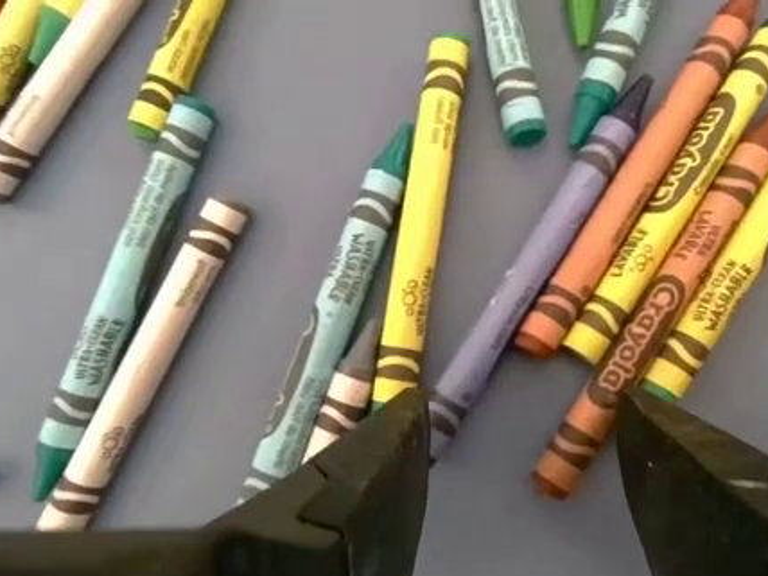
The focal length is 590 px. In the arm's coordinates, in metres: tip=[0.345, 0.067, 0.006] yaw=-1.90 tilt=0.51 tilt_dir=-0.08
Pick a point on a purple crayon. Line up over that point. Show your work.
Purple crayon: pixel (530, 270)
Spot straight below the gripper: (531, 416)
Error right in the image ~ 0.001 m
Error up in the image ~ 0.029 m
Image right, in the arm's axes = (cos(yaw), sin(yaw)) = (cos(-1.90), sin(-1.90)) = (-0.323, -0.946)
Image up, in the arm's axes = (-sin(yaw), cos(yaw)) = (0.946, -0.323)
Move = error right * image right + error up * image up = 0.001 * (-0.323, -0.946) + 0.029 * (0.946, -0.323) = (0.027, -0.010) m
Target = tip + move = (0.345, 0.067) + (0.027, -0.010) = (0.372, 0.057) m
Distance to move = sqrt(0.027**2 + (-0.010)**2) = 0.029 m
Lined up before moving (within 0.02 m)? 0.029 >= 0.02, so no
